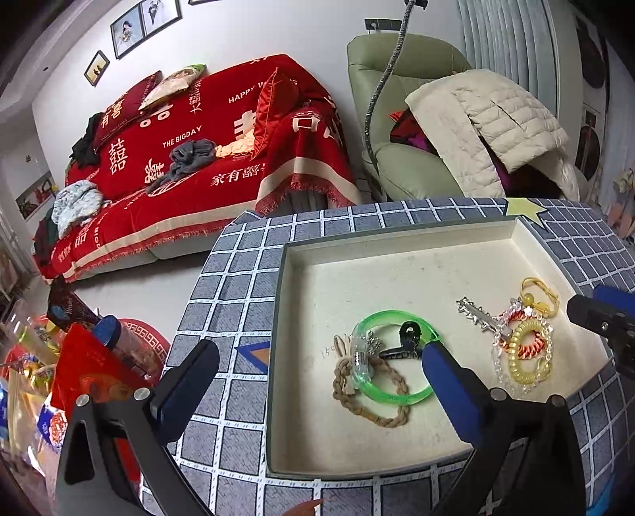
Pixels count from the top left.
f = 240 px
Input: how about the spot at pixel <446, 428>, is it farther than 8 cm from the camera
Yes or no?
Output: Yes
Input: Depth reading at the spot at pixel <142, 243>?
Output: I'd say 97.0 cm.
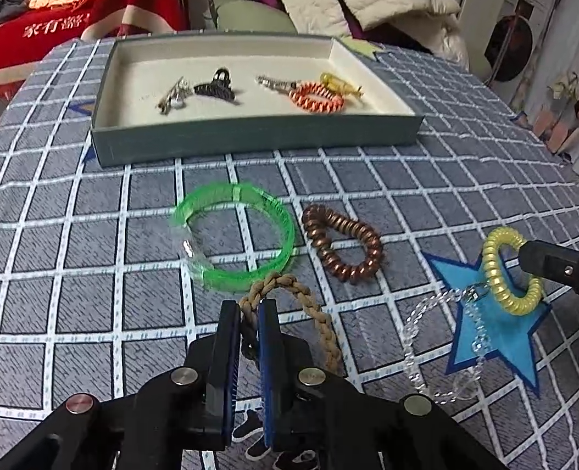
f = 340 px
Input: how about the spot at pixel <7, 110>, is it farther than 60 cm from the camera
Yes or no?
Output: No
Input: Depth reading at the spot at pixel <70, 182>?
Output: I'd say 21.1 cm.
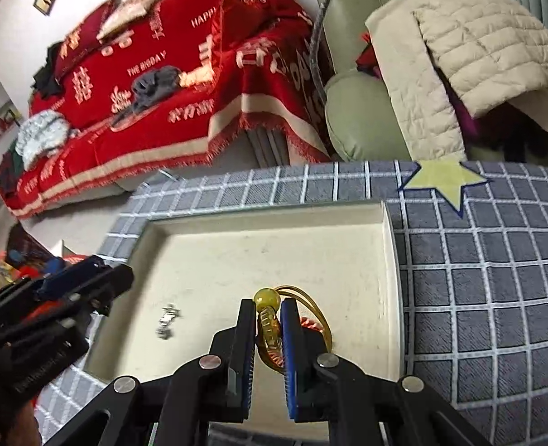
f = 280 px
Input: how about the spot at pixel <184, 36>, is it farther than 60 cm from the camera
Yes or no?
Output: Yes
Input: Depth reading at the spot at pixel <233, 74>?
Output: I'd say 74.7 cm.
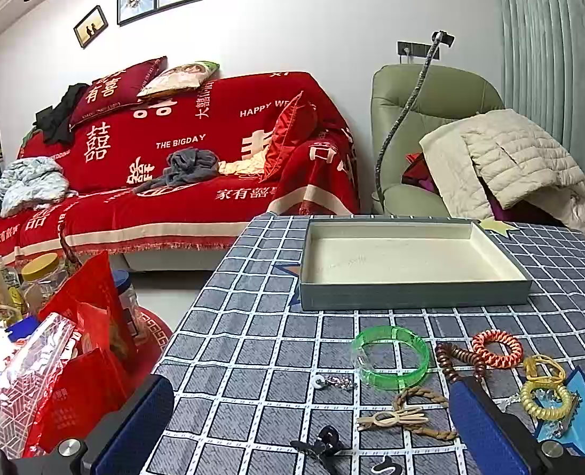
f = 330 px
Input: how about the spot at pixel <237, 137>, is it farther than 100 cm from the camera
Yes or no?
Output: Yes
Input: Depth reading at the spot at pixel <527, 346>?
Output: I'd say 27.2 cm.
